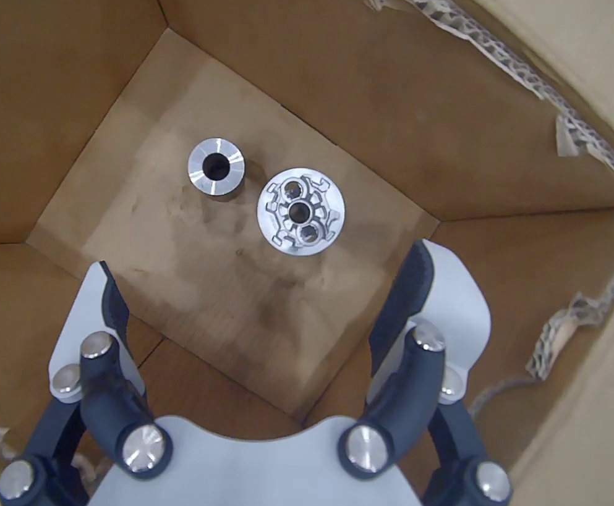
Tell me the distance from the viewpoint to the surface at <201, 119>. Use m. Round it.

Somewhere near 0.23 m.

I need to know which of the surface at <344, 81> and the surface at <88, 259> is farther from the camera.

I'd go with the surface at <88, 259>.

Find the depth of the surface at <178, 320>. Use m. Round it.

About 0.24 m.

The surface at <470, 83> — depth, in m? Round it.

0.13 m from the camera.

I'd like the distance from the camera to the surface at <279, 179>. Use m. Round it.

0.19 m.

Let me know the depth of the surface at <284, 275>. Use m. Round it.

About 0.26 m.

